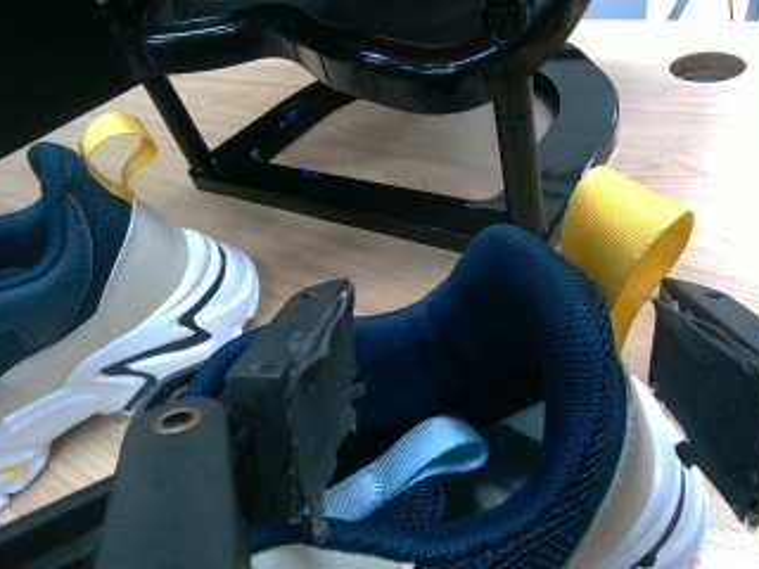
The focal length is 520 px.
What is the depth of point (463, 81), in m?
0.186
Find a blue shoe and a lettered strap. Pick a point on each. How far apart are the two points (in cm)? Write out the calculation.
Blue shoe: at (105, 295), depth ≈ 19.6 cm
Lettered strap: at (112, 124), depth ≈ 19.6 cm
Offset across the image ≈ 6.6 cm
Depth offset = 19.6 - 19.6 = 0.0 cm
Straight-line distance = √(offset across the image² + depth offset²) = √(6.6² + 0.0²) = 6.6 cm
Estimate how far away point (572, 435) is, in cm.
9.2
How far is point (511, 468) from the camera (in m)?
0.149
